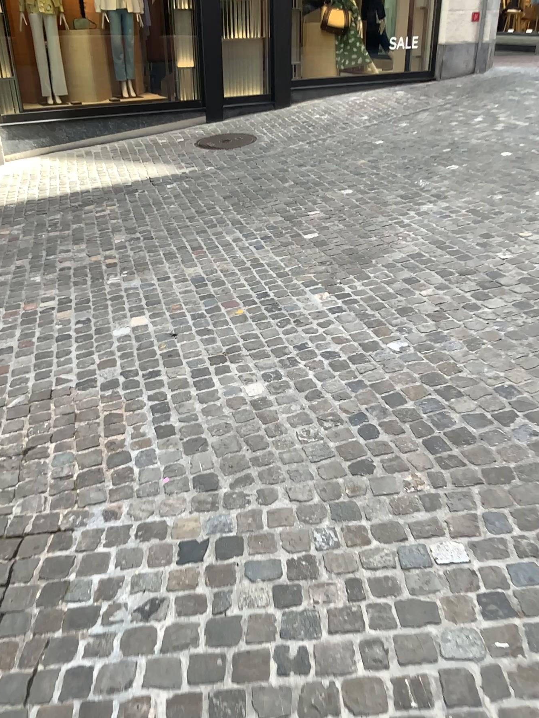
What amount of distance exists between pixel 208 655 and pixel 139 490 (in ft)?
2.51

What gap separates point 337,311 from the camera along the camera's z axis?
339cm

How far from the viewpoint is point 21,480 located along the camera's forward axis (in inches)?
94.9

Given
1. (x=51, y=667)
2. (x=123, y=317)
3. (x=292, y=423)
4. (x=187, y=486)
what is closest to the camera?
(x=51, y=667)

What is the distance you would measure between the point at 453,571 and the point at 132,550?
0.96m

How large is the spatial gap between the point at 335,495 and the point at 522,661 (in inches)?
29.9

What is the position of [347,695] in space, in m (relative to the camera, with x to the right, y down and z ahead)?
(0.18, 0.79, 1.52)

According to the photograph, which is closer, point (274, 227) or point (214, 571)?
point (214, 571)

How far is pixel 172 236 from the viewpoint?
4.85 m

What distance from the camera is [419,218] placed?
4543 mm

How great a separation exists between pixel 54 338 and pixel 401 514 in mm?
2233

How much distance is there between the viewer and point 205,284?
12.9 ft

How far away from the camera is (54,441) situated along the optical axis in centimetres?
261

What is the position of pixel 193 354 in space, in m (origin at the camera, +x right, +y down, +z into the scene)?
(-0.37, -0.02, 3.15)

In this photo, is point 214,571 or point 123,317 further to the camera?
point 123,317

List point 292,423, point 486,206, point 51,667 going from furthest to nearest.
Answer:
1. point 486,206
2. point 292,423
3. point 51,667

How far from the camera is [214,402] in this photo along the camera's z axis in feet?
8.97

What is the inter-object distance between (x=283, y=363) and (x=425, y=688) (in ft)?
5.45

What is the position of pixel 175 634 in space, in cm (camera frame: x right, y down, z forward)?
(-25, 73, 173)

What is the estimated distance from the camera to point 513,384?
2.61m

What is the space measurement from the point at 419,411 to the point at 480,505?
0.55 meters

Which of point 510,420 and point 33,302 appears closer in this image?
point 510,420

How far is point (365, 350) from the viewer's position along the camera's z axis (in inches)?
118
